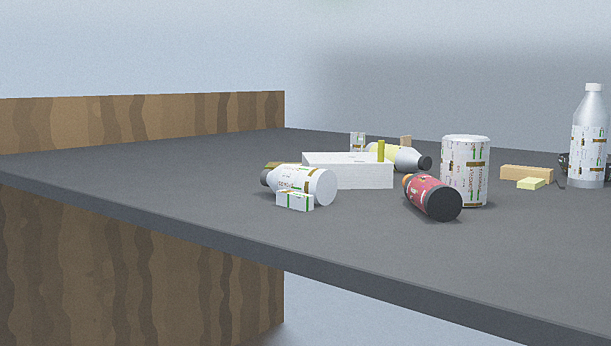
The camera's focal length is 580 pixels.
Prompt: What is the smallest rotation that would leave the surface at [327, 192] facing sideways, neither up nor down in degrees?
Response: 0

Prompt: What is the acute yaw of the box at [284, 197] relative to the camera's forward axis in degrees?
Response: 46

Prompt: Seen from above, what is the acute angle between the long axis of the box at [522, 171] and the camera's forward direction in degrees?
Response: 56

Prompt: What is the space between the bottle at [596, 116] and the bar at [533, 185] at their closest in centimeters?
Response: 4

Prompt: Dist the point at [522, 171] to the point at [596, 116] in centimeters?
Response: 17

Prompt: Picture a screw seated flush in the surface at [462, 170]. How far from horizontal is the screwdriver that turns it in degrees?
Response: 0

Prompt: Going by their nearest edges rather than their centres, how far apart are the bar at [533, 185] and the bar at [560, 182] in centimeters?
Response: 2

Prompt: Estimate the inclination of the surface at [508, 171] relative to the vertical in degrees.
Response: 0

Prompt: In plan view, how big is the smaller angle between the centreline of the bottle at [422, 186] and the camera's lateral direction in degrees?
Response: 83

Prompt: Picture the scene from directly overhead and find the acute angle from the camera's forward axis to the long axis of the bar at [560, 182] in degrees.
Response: 18

